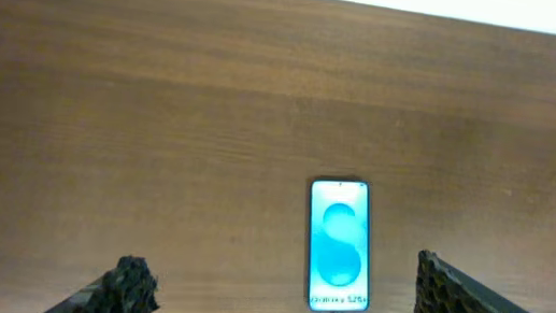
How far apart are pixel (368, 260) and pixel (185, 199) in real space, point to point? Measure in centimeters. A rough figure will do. The distance is about 24 centimeters.
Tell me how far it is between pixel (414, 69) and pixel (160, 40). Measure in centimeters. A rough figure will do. Estimated: 35 centimeters.
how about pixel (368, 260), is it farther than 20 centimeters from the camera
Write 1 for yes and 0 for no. 1
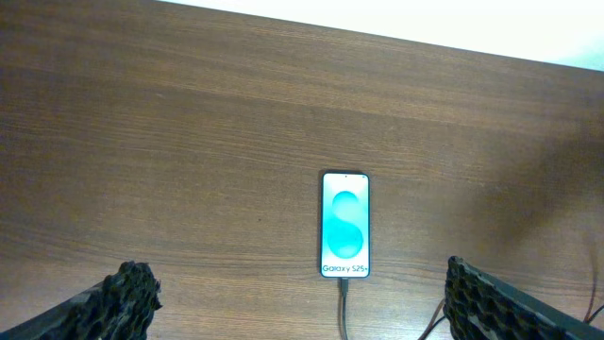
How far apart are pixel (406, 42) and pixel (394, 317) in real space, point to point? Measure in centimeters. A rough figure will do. The distance is about 47 centimeters.
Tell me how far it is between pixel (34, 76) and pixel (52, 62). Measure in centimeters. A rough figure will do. Estimated: 3 centimeters.
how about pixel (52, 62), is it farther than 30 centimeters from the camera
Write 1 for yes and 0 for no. 1
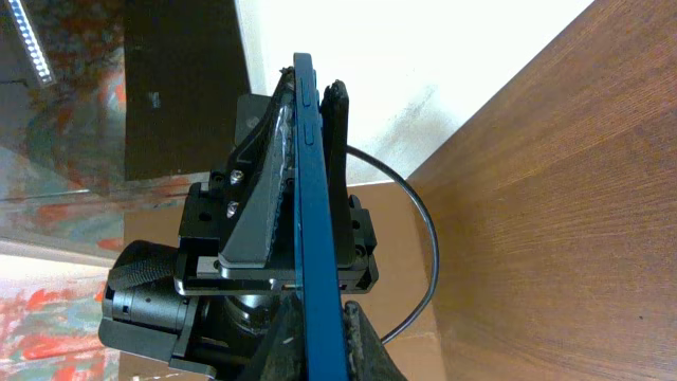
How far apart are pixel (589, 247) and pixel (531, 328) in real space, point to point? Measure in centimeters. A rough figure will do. The distance is about 18 centimeters.
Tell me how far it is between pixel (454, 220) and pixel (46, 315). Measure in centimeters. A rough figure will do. Estimated: 242 centimeters.
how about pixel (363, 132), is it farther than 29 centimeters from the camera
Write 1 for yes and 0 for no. 1
